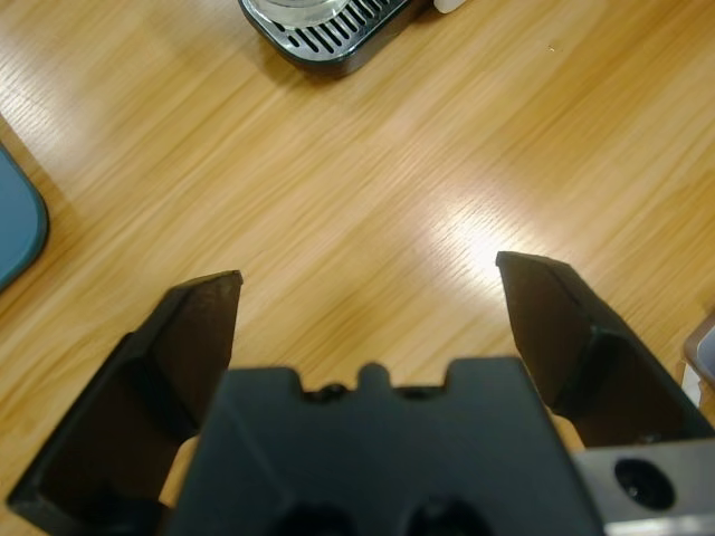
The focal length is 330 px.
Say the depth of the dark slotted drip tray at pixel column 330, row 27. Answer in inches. 7.3 in.
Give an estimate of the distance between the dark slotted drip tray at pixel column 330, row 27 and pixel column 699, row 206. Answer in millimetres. 273 mm.
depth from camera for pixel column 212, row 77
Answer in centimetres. 20.6 cm.
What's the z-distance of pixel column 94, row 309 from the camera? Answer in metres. 0.206 m.
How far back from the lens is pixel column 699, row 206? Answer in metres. 0.227 m.
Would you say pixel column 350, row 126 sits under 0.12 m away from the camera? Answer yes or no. No.
